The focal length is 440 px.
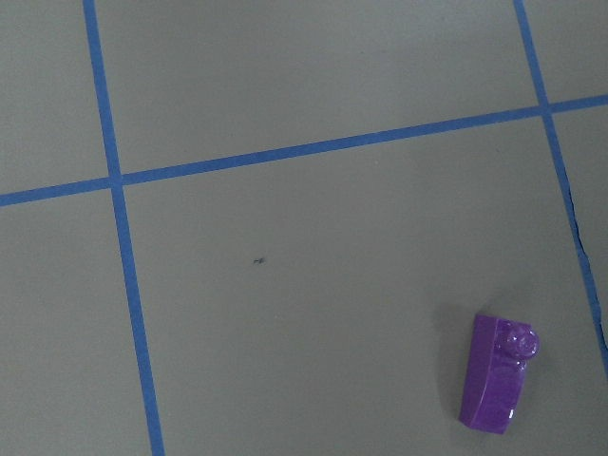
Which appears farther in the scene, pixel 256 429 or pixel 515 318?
pixel 515 318

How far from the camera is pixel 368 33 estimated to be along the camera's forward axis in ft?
1.356

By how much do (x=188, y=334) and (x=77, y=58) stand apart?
262 mm

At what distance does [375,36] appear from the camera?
0.414 metres

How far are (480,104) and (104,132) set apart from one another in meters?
0.342

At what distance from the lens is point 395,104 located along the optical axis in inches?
16.06

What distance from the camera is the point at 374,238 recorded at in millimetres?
393

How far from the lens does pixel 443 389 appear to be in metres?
0.384

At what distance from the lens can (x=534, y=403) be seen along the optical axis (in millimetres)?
389

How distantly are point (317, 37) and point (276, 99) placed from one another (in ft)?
0.234

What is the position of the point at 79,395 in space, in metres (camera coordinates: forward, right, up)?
(0.360, -0.184, -0.135)

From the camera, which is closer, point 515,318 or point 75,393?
point 75,393

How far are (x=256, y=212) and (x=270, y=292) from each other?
7.1 cm

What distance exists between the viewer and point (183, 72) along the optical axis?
39.5 cm

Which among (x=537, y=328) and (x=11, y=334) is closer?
(x=11, y=334)

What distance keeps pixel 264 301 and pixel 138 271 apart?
11.0 cm

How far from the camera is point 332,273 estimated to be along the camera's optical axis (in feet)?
1.269

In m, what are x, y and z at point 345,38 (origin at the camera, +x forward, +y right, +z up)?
(0.411, 0.038, 0.179)

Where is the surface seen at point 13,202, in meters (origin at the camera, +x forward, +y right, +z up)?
(0.371, -0.245, 0.023)

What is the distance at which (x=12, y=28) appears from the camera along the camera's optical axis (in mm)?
387

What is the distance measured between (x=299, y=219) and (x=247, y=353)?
0.123m
